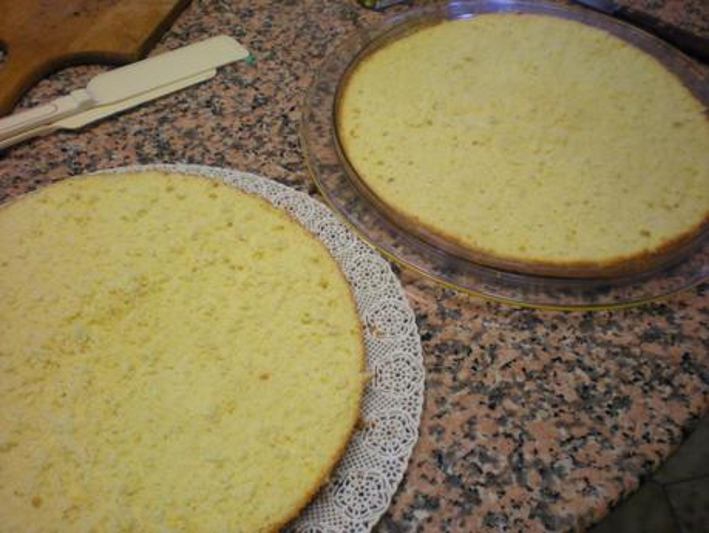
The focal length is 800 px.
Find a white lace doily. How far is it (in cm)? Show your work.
Location: (383, 362)
Opposite edges: (306, 195), (386, 507)
Apparent size = sqrt((386 - 306)**2 + (507 - 195)**2) = 322 px
Actual size ~ 18.5 cm
Distance from the camera = focal length * actual size / apparent size = 800 * 18.5 / 322 = 46.0 cm
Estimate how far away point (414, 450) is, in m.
0.452
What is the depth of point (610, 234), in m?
0.531
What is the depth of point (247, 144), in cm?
61.8
